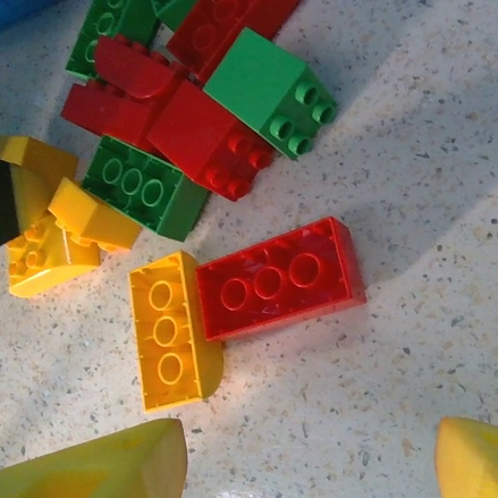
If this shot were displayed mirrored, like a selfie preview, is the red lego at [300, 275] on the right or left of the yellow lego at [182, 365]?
left

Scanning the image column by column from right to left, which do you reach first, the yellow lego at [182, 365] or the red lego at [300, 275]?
the red lego

